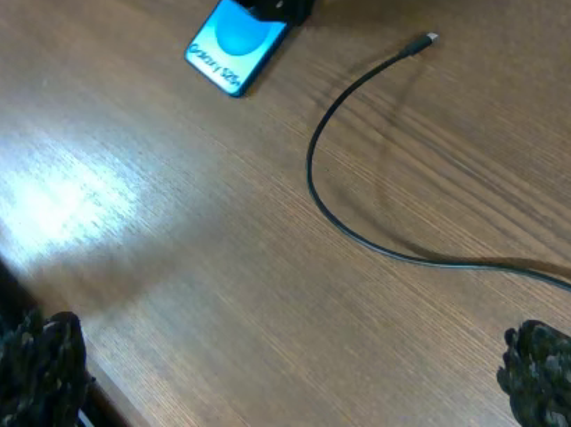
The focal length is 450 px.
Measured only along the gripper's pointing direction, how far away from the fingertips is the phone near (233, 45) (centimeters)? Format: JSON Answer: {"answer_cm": 33}
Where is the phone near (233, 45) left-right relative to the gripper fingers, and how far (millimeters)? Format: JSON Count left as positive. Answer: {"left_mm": 62}
